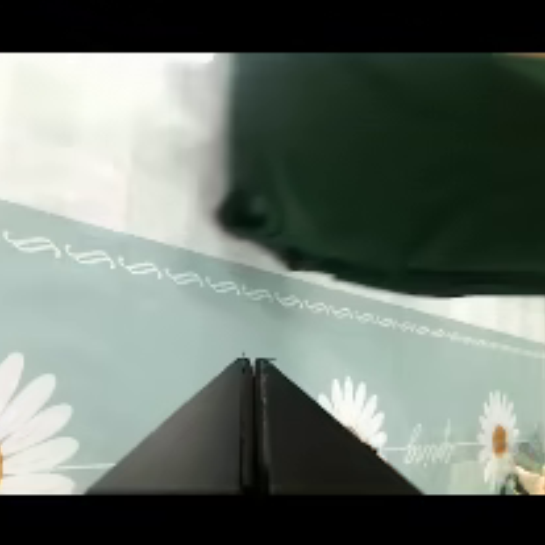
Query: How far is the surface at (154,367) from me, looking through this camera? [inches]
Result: 14.7 inches
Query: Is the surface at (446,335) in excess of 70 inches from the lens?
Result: no
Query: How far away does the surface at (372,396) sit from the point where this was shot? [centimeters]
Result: 54.8 centimeters
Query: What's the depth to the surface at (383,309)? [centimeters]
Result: 57.6 centimeters
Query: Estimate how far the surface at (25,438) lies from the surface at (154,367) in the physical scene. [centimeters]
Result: 8.7 centimeters
